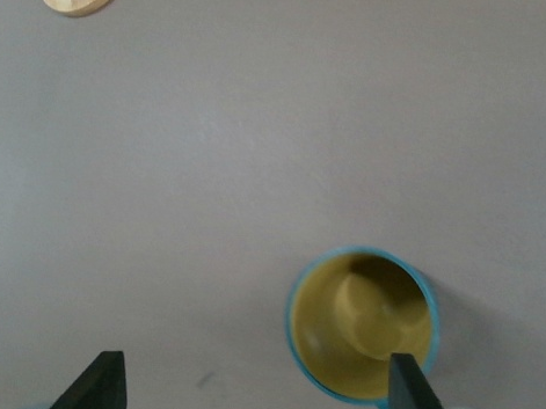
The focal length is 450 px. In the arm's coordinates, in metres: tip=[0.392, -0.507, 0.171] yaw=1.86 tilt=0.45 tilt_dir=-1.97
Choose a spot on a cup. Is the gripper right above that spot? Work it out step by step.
Cup: at (359, 305)
Where the gripper would land: (358, 337)
Offset right in the picture ≈ 0.002 m
Offset up in the picture ≈ 0.022 m
Picture right, in the arm's axes = (cos(yaw), sin(yaw)) = (cos(1.86), sin(1.86)) = (-0.285, 0.958)
Picture up, in the arm's axes = (-sin(yaw), cos(yaw)) = (-0.958, -0.285)
Move = offset right * picture right + offset up * picture up = 0.002 * (-0.285, 0.958) + 0.022 * (-0.958, -0.285) = (-0.022, -0.004) m
Goal = tip + move = (0.392, -0.507) + (-0.022, -0.004) = (0.370, -0.511) m
Distance to move = sqrt((-0.022)^2 + (-0.004)^2) = 0.022 m
Lined up (within 0.02 m)? 0.022 >= 0.02, so no
